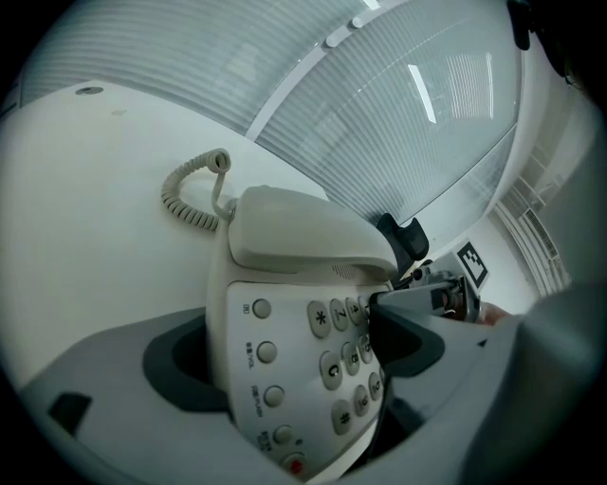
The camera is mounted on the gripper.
> Depth estimate for the point at 398,202, please. Answer in a sentence.
The estimated depth of the point at 398,202 from the camera is 73.6 centimetres.
> Report the depth value at the point at 185,225. Answer in a sentence.
Measured from the camera, the point at 185,225 is 11.4 centimetres away.
> I'd like the distance from the camera to the point at 213,140. Answer in a sentence.
From the lens, the point at 213,140 is about 20.8 centimetres away.
